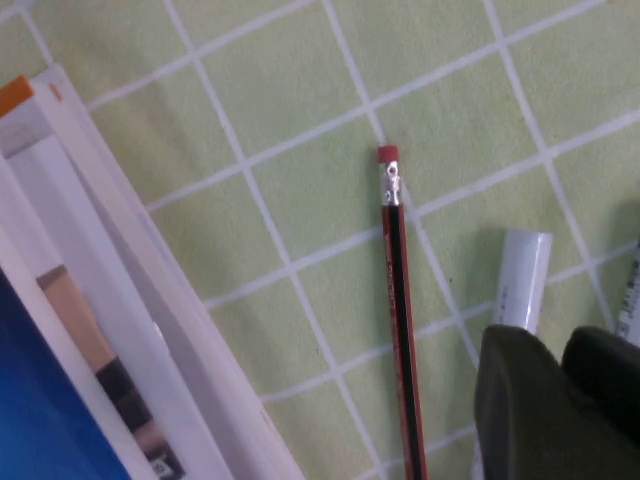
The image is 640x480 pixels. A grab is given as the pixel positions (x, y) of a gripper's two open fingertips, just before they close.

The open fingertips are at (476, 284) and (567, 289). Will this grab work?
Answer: Yes

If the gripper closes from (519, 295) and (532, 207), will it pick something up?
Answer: No

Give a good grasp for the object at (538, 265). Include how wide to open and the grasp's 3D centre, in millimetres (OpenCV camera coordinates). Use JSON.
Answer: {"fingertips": [[470, 273], [573, 281]], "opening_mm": 34, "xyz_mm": [71, 10, 206]}

